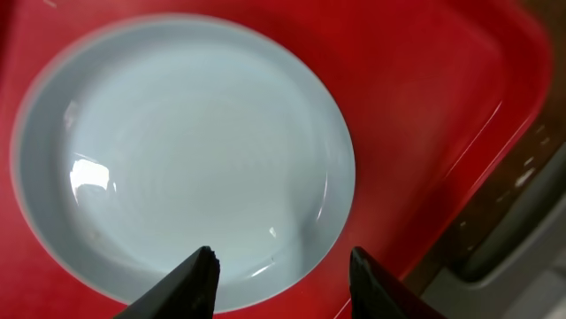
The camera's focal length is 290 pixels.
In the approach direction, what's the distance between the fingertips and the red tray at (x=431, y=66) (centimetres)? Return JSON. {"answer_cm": 11.1}
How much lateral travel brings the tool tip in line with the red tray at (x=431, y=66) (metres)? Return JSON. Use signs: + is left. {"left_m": -0.091}
